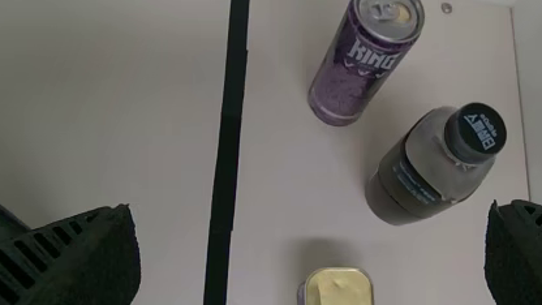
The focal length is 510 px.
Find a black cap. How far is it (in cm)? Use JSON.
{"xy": [473, 132], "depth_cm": 34.3}
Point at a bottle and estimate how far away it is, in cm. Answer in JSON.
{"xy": [439, 164], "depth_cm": 36.7}
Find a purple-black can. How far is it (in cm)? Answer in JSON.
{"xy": [381, 25], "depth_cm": 36.5}
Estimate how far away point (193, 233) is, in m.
0.432
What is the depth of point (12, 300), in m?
0.081
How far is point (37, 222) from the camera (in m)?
0.401
